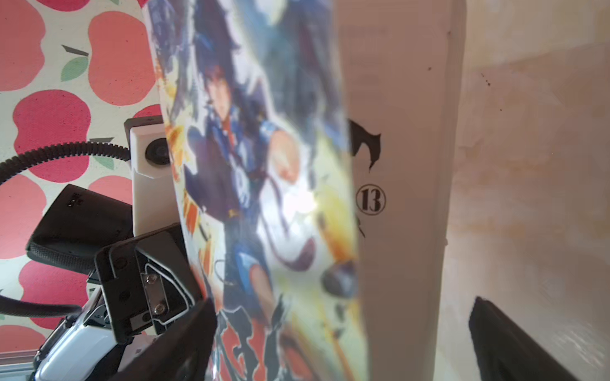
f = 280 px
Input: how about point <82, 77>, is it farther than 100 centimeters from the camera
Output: nope
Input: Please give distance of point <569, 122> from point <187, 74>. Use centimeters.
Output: 18 centimeters
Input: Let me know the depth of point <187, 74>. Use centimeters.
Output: 8 centimeters
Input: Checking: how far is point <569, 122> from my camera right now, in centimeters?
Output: 13 centimeters
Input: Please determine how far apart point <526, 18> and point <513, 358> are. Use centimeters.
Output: 19 centimeters
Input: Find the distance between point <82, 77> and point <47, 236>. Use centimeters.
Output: 57 centimeters
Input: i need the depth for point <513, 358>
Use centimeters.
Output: 7 centimeters
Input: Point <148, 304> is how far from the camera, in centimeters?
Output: 20 centimeters
